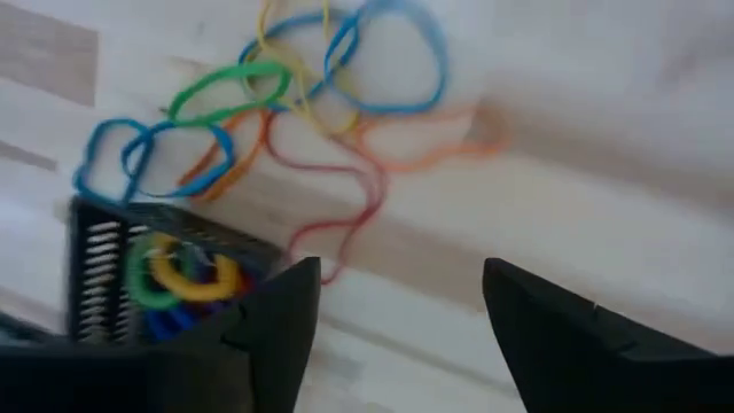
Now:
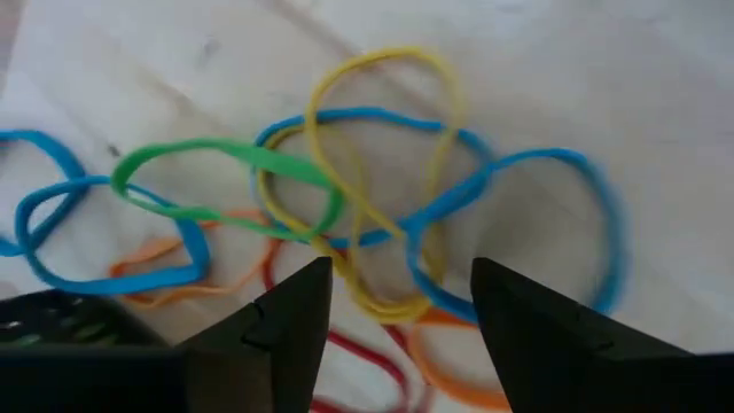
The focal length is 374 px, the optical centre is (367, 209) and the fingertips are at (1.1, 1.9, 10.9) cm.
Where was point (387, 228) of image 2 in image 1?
[322, 79]
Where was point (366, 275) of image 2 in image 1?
[318, 114]
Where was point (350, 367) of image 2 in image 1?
[328, 184]
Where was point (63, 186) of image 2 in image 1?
[139, 138]
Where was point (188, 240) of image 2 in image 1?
[220, 140]
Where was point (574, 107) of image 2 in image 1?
out of view
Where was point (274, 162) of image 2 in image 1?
[251, 68]
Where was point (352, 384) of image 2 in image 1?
[334, 197]
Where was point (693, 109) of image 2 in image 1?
out of view
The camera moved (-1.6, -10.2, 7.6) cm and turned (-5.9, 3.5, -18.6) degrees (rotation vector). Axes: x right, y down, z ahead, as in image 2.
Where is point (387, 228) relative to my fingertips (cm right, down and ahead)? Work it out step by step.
In image 1: (322, 79)
Lens distortion: small
Without the rotation = (322, 79) rotated by (5.9, -3.5, 18.6) degrees = (349, 22)
Disparity in y = 22 - 228 = -206 px
Pixels from centre = 22 - 209 = -187 px
Depth = (focal length * move down - pixels from centre * move ahead) / disparity = (374 * (-10.2) - (-187) * 7.6) / (-206) = (-3814.8 - (-1421.2)) / (-206) = -2393.6 / (-206) = 11.6 cm
Right of the camera = (x - centre x) * depth / focal length = (387 - 367) * 11.6 / 374 = 0.6 cm
Down from the camera = (y - centre y) * depth / focal length = (228 - 209) * 11.6 / 374 = 0.6 cm
Offset = (right, down, depth) - fingertips = (0.6, 0.6, 11.6) - (1.1, 1.9, 10.9) = (-0.5, -1.3, 0.7) cm
Between the fingers? maybe
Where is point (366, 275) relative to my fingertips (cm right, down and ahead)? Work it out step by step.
In image 1: (318, 114)
Lens distortion: small
Without the rotation = (318, 114) rotated by (5.9, -3.5, 18.6) degrees = (334, 56)
Disparity in y = 56 - 275 = -219 px
Pixels from centre = 56 - 209 = -153 px
Depth = (focal length * move down - pixels from centre * move ahead) / disparity = (374 * (-10.2) - (-153) * 7.6) / (-219) = (-3814.8 - (-1162.8)) / (-219) = -2652 / (-219) = 12.1 cm
Right of the camera = (x - centre x) * depth / focal length = (366 - 367) * 12.1 / 374 = 0.0 cm
Down from the camera = (y - centre y) * depth / focal length = (275 - 209) * 12.1 / 374 = 2.1 cm
Offset = (right, down, depth) - fingertips = (0.0, 2.1, 12.1) - (1.1, 1.9, 10.9) = (-1.1, 0.2, 1.2) cm
Between the fingers? maybe
